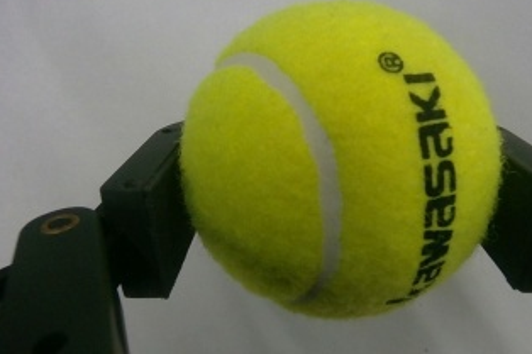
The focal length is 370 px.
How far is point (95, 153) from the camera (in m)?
0.159
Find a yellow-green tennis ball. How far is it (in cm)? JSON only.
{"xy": [339, 161], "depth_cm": 6.0}
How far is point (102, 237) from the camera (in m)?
0.068
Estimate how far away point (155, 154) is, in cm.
8.5
